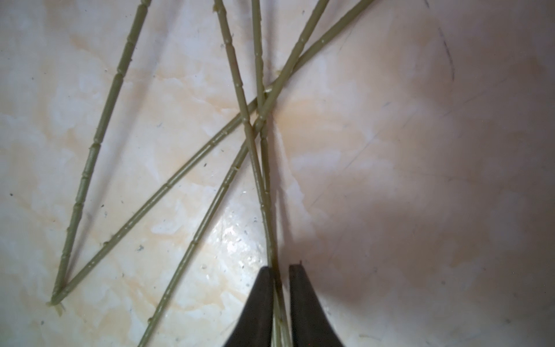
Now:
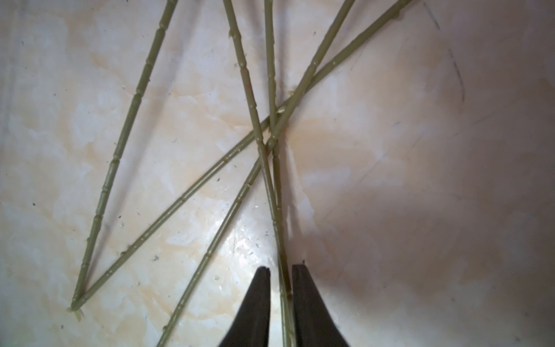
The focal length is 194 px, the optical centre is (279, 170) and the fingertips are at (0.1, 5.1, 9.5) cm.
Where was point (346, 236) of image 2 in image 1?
[336, 221]
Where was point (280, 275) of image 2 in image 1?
[269, 263]
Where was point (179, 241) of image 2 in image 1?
[165, 230]
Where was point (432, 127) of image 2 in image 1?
[422, 107]
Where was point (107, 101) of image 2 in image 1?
[88, 84]
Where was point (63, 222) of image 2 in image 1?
[42, 212]
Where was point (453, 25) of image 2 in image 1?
[443, 4]
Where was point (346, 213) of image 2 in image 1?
[336, 197]
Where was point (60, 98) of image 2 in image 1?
[38, 82]
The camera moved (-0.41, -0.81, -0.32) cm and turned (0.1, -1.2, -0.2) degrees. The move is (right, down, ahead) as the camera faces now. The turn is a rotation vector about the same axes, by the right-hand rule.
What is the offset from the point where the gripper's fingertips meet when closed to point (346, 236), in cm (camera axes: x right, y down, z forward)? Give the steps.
In image 1: (336, 221)
Lens distortion: small, but non-square pixels can throw off triangulation
Depth by eye ≈ 10.2 cm
Right of the camera ≈ 3.5 cm
Down from the camera ≈ 3.2 cm
From the fingertips = (right, down, depth) − fingertips = (3.5, 3.2, 10.2) − (0.1, 5.1, 9.5) = (3.4, -1.9, 0.7) cm
Between the fingers? maybe
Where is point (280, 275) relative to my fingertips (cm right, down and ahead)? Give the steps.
In image 1: (269, 263)
Lens distortion: small, but non-square pixels can throw off triangulation
Depth by eye ≈ 10.7 cm
Right of the camera ≈ 0.1 cm
Down from the camera ≈ 5.4 cm
From the fingertips = (right, down, depth) − fingertips = (0.1, 5.4, 10.7) − (0.1, 5.1, 9.5) = (0.0, 0.3, 1.2) cm
Between the fingers? maybe
